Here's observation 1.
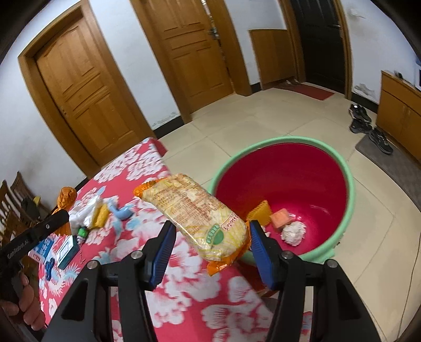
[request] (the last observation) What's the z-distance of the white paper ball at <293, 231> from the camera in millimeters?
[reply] Approximately 360 mm.
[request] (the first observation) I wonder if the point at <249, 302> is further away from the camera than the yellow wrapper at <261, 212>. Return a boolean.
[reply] False
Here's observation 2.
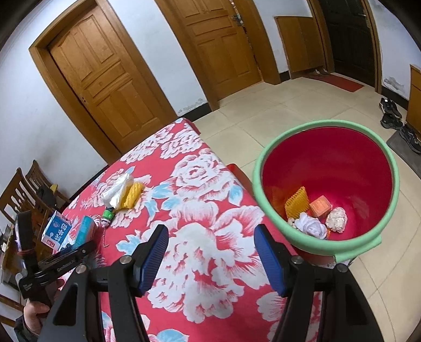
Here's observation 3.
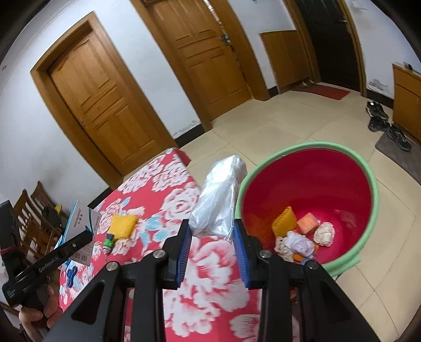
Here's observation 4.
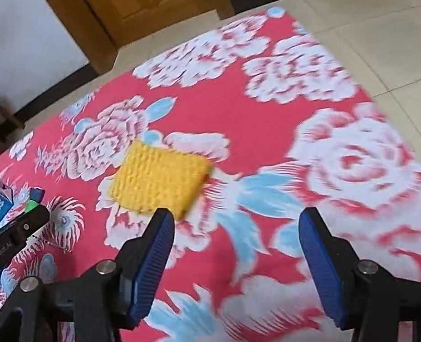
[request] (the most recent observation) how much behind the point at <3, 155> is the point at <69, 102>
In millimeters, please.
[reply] Approximately 1288 mm.
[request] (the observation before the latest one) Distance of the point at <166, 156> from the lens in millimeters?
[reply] Approximately 449 mm.
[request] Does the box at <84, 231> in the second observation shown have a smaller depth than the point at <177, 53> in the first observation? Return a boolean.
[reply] True
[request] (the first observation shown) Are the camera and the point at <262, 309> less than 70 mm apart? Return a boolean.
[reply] False
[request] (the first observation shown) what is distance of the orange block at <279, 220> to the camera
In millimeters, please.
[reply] Approximately 395 mm.
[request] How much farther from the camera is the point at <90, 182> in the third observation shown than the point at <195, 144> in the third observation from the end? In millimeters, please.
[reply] 1255 mm.
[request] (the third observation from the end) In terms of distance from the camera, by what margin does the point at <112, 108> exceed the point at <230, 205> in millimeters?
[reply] Approximately 1391 mm.
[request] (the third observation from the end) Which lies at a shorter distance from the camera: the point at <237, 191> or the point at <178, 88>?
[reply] The point at <237, 191>.
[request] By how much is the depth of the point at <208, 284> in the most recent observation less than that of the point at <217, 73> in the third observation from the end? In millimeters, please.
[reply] 1557 mm.
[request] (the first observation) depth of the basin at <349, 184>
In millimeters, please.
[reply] Approximately 168 mm.
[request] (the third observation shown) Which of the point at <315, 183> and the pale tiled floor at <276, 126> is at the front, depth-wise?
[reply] The point at <315, 183>.
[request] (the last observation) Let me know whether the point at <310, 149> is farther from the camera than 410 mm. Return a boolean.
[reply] False
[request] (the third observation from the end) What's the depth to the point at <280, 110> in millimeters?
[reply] Approximately 1306 mm.
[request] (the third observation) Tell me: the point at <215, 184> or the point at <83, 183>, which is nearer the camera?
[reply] The point at <215, 184>.
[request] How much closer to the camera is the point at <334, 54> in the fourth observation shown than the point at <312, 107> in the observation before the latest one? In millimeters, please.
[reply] 302 mm.
